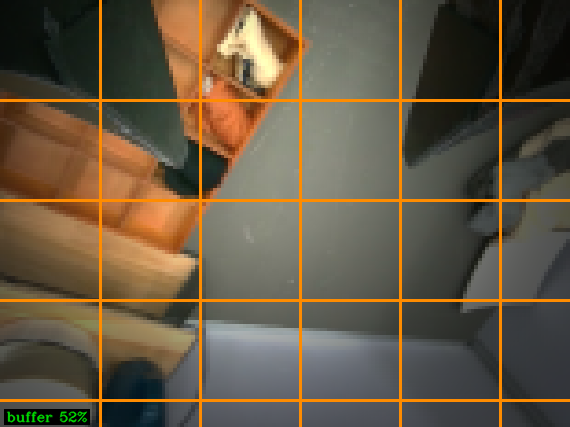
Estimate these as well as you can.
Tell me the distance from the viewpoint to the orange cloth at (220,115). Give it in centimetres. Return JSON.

{"estimate_cm": 45}

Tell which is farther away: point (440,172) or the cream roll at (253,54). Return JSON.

{"estimate": "point (440,172)"}

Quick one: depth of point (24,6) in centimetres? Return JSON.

{"estimate_cm": 6}

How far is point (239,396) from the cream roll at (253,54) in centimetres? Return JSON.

{"estimate_cm": 53}

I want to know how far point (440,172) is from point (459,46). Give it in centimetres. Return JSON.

{"estimate_cm": 58}

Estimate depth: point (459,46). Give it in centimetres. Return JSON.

{"estimate_cm": 10}

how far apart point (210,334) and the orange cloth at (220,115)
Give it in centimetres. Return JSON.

{"estimate_cm": 44}

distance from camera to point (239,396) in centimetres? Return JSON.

{"estimate_cm": 62}

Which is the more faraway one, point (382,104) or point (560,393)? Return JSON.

{"estimate": "point (560,393)"}

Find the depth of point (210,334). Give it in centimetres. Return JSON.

{"estimate_cm": 70}

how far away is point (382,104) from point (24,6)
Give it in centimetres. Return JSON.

{"estimate_cm": 54}

